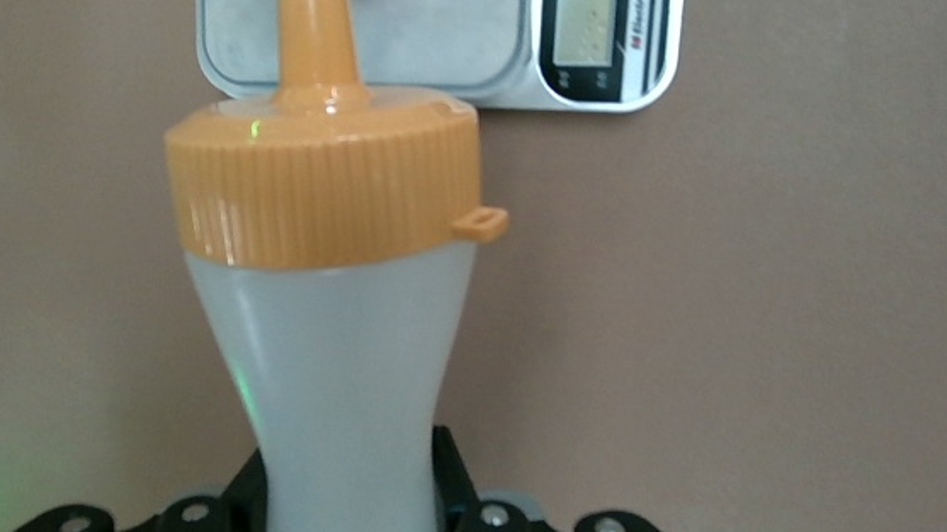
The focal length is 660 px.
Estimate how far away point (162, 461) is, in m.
0.380
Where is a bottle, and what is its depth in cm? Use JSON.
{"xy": [334, 220], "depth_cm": 8.8}
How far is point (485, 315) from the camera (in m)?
0.307
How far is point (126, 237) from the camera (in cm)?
36.5
